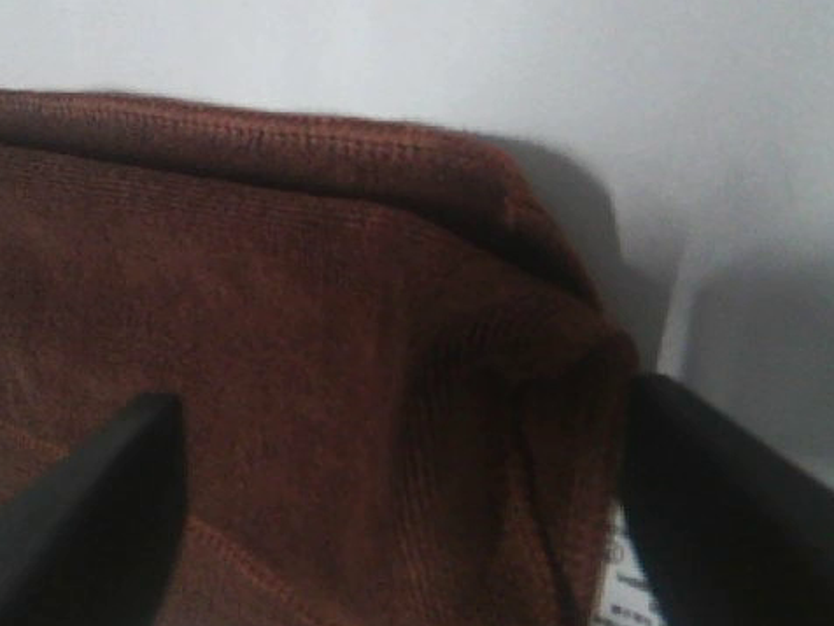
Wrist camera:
Operator: How far is the towel at (x=272, y=341) laterally from where the fingertips are in centimetres?
Robot: left: 2.2
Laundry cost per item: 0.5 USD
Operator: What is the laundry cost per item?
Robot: 0.5 USD
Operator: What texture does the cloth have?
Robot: It has fine ribbed lines in places, with visible stitching along its edge.
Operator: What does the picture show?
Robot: A folded reddish-brown cloth lies on a pale surface, with dark, blurry gripper fingers at the lower left and right and part of a white printed label showing.
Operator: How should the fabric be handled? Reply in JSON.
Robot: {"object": "brown fabric", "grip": "pinch a raised fold gently", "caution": "lift slowly so it doesn't snag or slip"}
